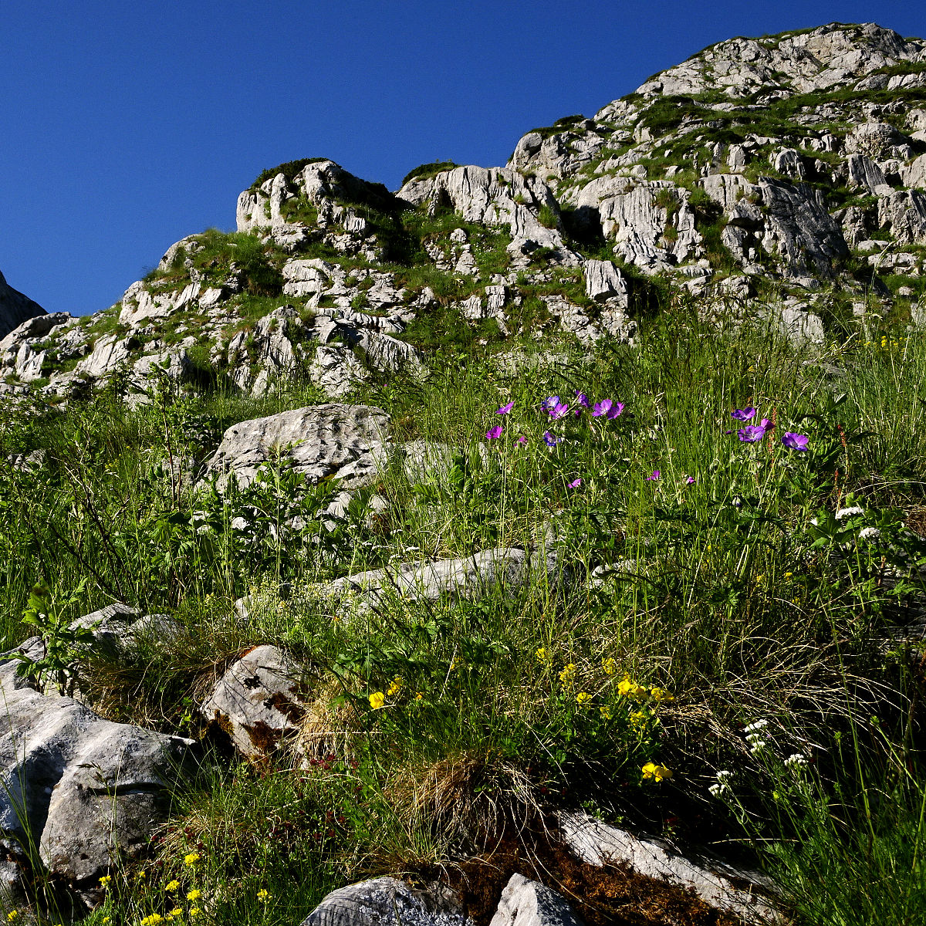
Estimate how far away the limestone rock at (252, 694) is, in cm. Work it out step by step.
Edges: (227, 732), (297, 662)
Actual span ≈ 14.2 cm
Apparent span = √((297 - 227)² + (732 - 662)²) = 99 px
Focal length ≈ 1460 px
Distance from the camera = focal length × actual span / apparent span = 1460 × 14.2 / 99 = 209.4 cm
